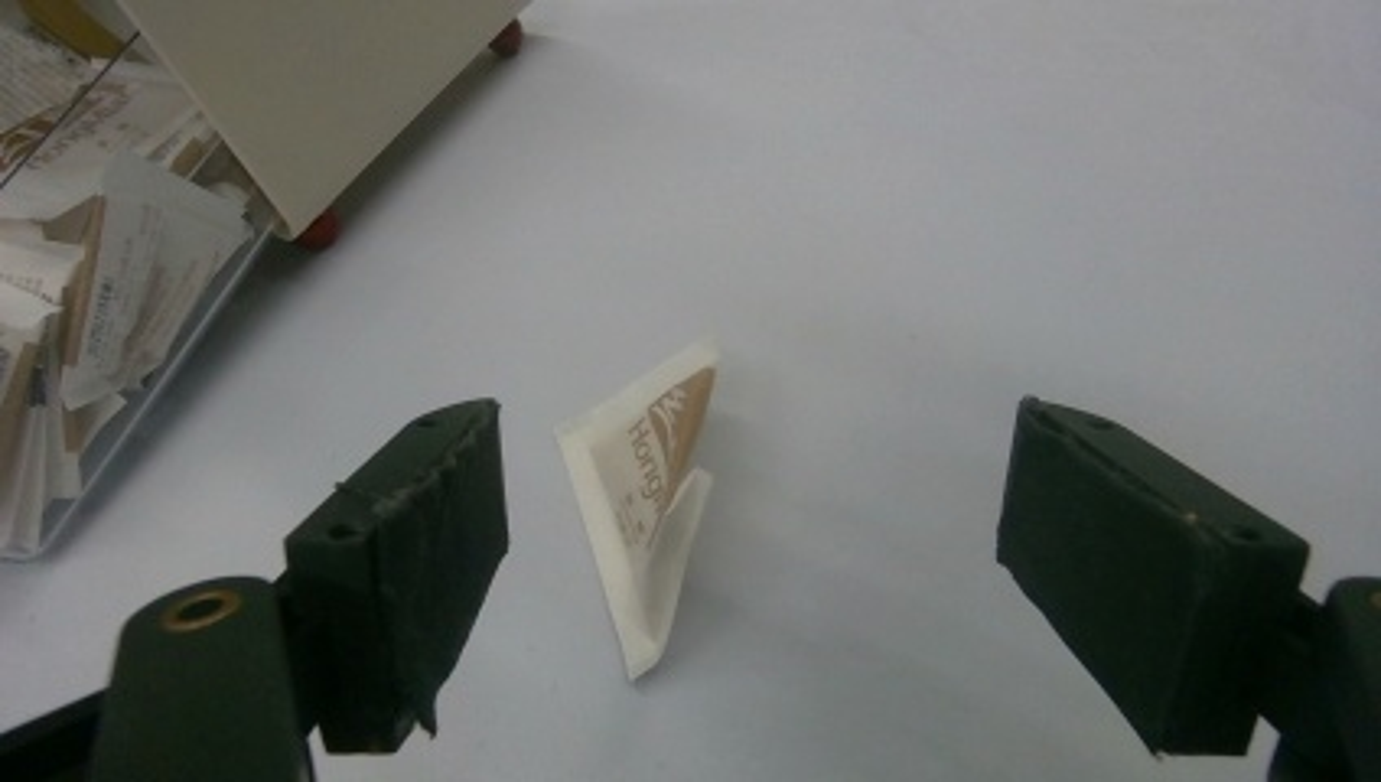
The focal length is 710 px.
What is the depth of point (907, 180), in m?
0.223
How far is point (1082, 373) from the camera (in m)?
0.176
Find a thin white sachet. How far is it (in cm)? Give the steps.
Pixel: (630, 441)
Edge pixels: (628, 669), (637, 382)
Apparent span = sqrt((637 - 628)^2 + (669 - 382)^2) = 287 px
Real span ≈ 6.8 cm
Depth = focal length * real span / apparent span = 710 * 6.8 / 287 = 16.8 cm
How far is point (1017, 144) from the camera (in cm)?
22.7
